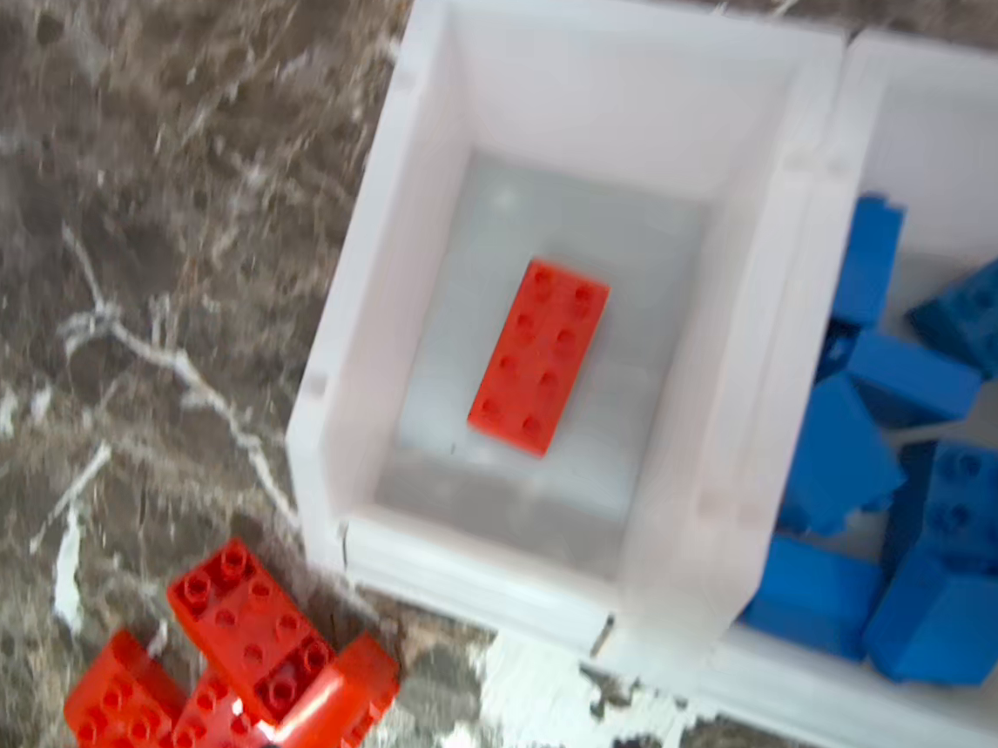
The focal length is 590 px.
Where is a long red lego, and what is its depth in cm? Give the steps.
Location: (557, 307)
Opposite edges: (505, 440), (572, 273)
Size in pixels = √((572 - 505)² + (440 - 273)²) = 180 px
True size ≈ 6.3 cm
Depth = focal length × true size / size in pixels = 590 × 6.3 / 180 = 20.6 cm
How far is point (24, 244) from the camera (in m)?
0.276
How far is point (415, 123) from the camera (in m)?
0.171
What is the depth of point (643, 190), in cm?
23.6
